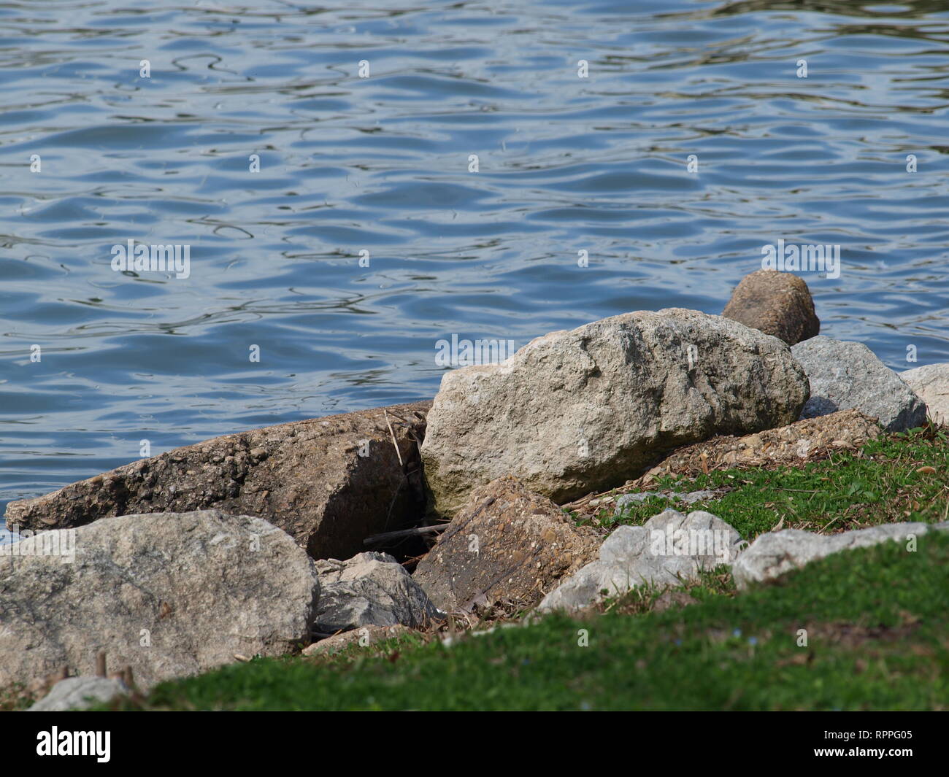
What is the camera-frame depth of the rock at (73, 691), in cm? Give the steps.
Opposite edges: (38, 700), (131, 693)
Real span parallel to the image plane ~ 32.9 cm
Apparent span = sqrt((131 - 38)**2 + (700 - 693)**2) = 93 px
Focal length ~ 2160 px
Distance = focal length * real span / apparent span = 2160 * 32.9 / 93 = 764.1 cm
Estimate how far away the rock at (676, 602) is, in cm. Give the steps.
Opposite edges: (651, 607), (696, 599)
Real span parallel to the image plane ~ 20.8 cm
Apparent span = sqrt((696 - 651)**2 + (607 - 599)**2) = 46 px
Distance = focal length * real span / apparent span = 2160 * 20.8 / 46 = 976.7 cm
